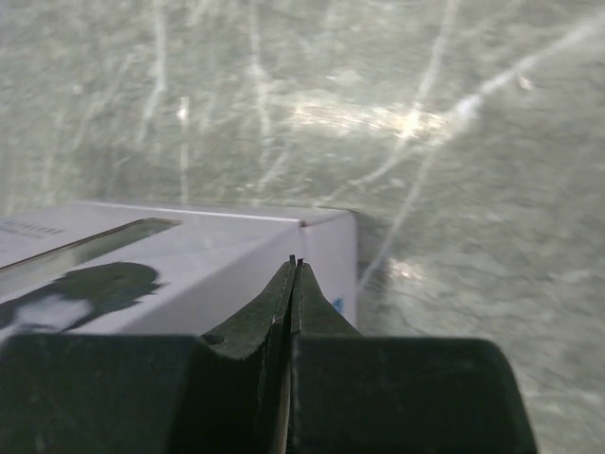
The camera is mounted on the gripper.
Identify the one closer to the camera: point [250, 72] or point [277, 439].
Between point [250, 72] and point [277, 439], the one that comes first in depth is point [277, 439].
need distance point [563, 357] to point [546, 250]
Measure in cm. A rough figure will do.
A string stretched from point [563, 357] to point [546, 250] would measure 6 cm.
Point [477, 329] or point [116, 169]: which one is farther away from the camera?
Of point [477, 329] and point [116, 169], the one farther from the camera is point [116, 169].
